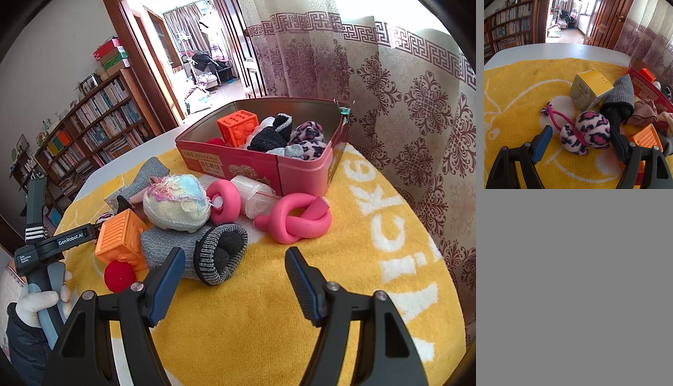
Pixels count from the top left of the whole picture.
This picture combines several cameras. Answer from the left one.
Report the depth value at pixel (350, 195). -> Around 17.4 cm.
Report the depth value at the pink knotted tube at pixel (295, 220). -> Around 15.0 cm.
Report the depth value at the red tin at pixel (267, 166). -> Around 18.0 cm.
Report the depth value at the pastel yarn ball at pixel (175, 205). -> Around 13.8 cm.
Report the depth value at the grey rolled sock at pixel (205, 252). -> Around 12.5 cm.
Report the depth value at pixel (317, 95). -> Around 35.0 cm.
